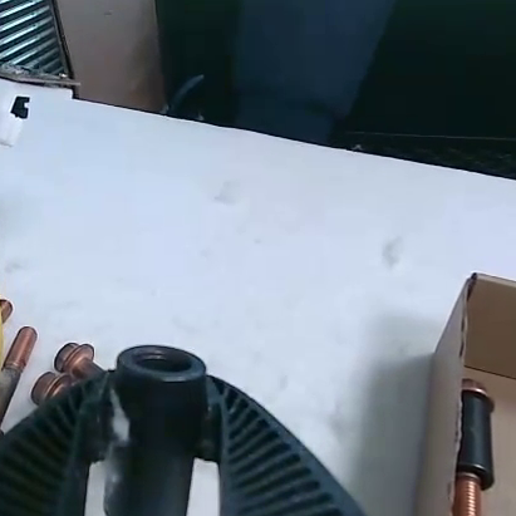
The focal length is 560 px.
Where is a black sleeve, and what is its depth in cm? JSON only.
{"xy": [155, 440], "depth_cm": 12.2}
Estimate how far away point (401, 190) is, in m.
0.388
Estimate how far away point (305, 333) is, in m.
0.284
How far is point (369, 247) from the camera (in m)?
0.337
